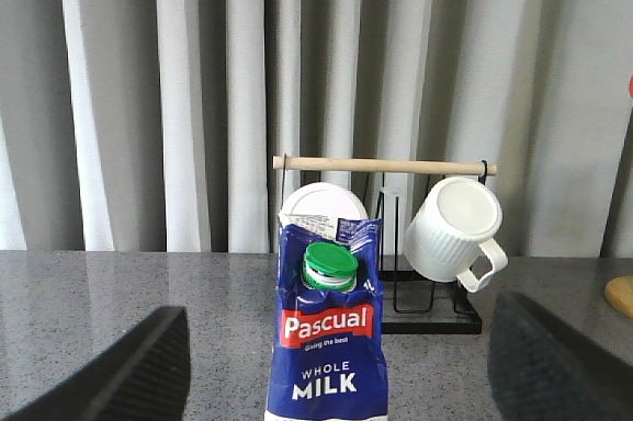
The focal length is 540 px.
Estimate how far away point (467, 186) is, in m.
0.554
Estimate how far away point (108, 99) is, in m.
0.677
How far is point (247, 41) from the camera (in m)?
0.663
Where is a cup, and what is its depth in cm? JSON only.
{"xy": [456, 222], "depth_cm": 53.1}
